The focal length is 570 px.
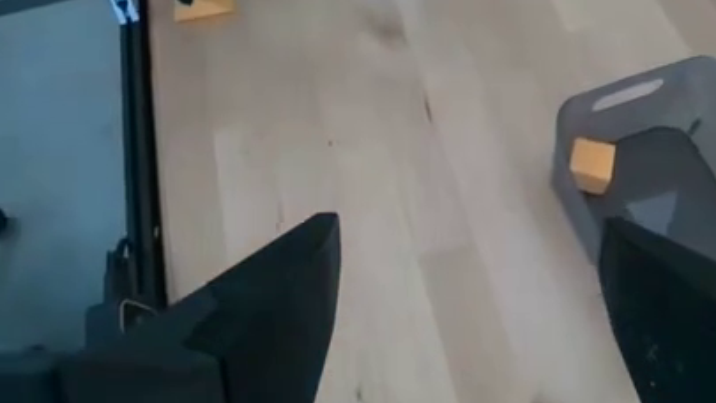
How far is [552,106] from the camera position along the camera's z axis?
1.547 ft

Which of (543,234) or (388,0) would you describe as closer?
(543,234)

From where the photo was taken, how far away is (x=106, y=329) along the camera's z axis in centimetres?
39.2

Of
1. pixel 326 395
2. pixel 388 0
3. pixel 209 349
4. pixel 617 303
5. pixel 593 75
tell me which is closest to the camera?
pixel 209 349

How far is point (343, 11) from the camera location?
0.54m

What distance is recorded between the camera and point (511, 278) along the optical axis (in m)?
0.42

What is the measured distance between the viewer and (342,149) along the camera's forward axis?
0.49 m

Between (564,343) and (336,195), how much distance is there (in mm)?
206

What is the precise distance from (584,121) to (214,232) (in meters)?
0.30

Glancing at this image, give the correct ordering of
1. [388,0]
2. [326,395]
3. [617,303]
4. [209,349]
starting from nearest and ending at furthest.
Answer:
[209,349], [617,303], [326,395], [388,0]

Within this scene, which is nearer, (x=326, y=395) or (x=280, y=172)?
(x=326, y=395)

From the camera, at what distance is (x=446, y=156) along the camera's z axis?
1.535 ft

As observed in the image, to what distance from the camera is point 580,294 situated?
40.7 centimetres

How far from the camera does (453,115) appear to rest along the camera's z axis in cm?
48.2

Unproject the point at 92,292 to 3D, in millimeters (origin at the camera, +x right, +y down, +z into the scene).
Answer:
(-203, 69, 469)

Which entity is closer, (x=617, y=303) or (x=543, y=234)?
(x=617, y=303)

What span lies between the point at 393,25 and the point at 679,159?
10.94 inches

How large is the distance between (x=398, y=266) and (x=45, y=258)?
0.940 ft

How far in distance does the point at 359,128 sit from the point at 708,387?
1.414ft

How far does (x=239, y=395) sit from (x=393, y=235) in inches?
15.19

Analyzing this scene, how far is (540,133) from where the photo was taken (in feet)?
1.52

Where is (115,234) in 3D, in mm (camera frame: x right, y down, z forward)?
(-193, 25, 486)

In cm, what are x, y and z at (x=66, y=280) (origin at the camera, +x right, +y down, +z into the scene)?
(-22.7, 6.1, 47.8)
